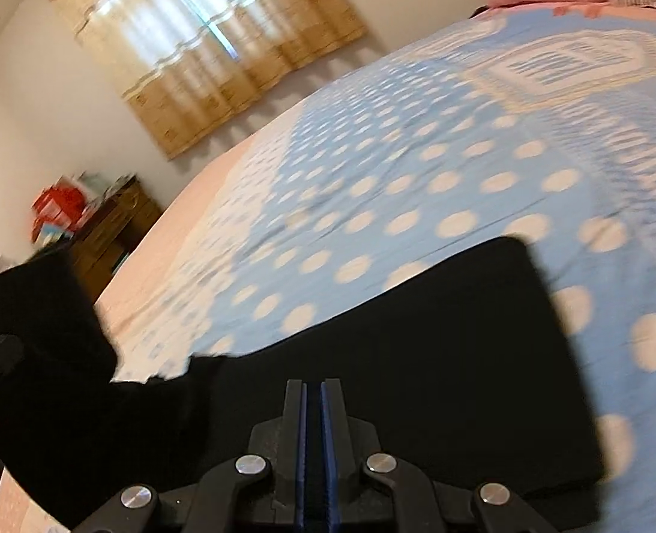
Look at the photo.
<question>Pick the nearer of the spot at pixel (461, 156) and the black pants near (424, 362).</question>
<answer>The black pants near (424, 362).</answer>
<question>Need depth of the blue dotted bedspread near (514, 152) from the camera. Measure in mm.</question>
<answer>About 286 millimetres.</answer>
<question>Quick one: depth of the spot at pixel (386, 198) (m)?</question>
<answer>About 0.350 metres.</answer>
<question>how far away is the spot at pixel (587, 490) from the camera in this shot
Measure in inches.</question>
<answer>About 3.7 inches.</answer>
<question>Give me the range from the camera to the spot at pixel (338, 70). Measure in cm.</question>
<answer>About 205.6 centimetres.</answer>
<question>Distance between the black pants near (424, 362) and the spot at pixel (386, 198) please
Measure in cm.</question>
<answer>About 20.7 centimetres.</answer>
